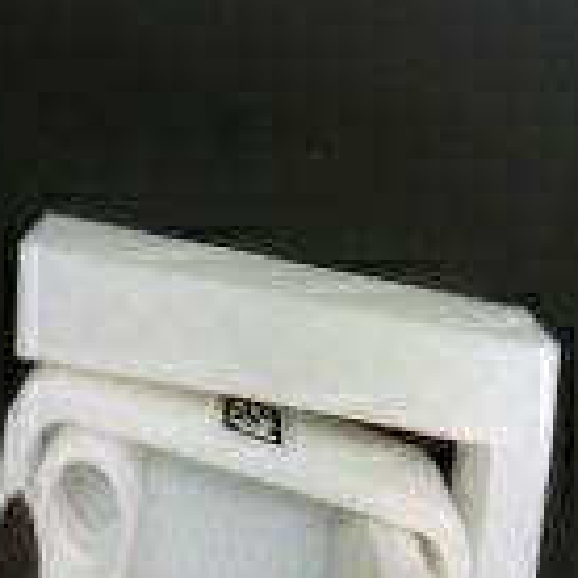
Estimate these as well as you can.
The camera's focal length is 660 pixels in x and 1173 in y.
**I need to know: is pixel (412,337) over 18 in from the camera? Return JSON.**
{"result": false}

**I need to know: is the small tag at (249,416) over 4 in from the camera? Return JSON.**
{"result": true}

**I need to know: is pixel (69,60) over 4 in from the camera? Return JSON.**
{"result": true}

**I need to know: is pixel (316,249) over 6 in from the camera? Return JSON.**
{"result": true}

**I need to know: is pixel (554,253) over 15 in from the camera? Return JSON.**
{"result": false}

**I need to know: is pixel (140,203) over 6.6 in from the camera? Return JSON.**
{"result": true}

